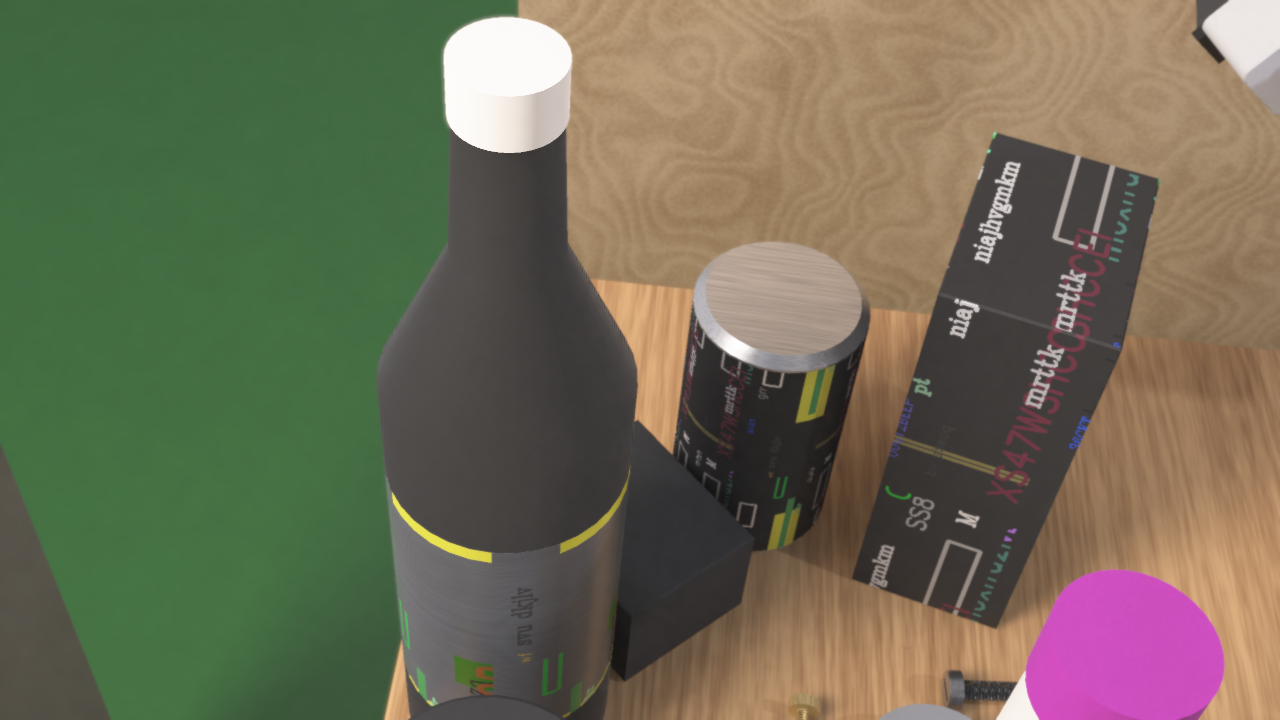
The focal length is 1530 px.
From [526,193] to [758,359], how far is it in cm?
19.0

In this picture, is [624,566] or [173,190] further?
[173,190]

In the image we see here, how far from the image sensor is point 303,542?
1449mm

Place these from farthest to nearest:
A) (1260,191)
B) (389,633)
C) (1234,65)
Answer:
(389,633) > (1260,191) > (1234,65)

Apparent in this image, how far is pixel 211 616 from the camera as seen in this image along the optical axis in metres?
1.39

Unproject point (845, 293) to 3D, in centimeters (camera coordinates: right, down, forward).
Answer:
(7.6, -2.5, 56.7)

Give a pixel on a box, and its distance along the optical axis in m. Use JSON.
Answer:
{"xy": [1007, 375], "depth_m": 0.517}

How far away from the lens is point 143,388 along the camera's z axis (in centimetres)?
156.0

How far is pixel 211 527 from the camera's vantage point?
4.770 feet

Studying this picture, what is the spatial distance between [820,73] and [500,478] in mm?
527

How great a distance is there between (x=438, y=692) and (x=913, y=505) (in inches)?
7.55

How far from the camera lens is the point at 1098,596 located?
270 mm

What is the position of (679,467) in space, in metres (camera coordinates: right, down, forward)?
(0.016, 0.042, 0.603)

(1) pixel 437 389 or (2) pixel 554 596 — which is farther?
(2) pixel 554 596

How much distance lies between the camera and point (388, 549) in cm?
145.0

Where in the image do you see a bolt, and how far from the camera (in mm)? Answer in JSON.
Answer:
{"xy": [972, 689], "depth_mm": 587}

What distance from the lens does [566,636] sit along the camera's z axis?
0.49m

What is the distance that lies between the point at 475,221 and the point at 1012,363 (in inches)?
8.41

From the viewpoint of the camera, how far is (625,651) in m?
0.58
